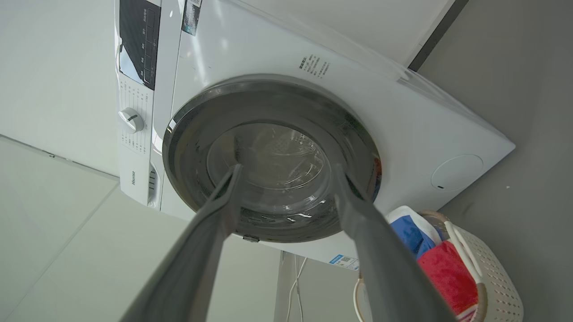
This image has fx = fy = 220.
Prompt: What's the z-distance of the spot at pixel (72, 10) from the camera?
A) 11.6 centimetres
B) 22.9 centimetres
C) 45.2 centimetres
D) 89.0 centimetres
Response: D) 89.0 centimetres

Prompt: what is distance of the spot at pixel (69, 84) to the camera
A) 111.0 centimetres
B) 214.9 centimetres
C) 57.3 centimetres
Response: A) 111.0 centimetres

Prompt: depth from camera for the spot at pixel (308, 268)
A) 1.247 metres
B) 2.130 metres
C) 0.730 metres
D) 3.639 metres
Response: A) 1.247 metres

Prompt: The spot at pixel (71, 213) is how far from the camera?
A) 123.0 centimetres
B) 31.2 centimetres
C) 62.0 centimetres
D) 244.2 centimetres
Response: A) 123.0 centimetres

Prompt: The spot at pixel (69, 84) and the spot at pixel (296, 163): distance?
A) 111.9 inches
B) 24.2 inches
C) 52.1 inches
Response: C) 52.1 inches

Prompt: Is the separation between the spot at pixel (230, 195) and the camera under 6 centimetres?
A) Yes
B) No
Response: B) No

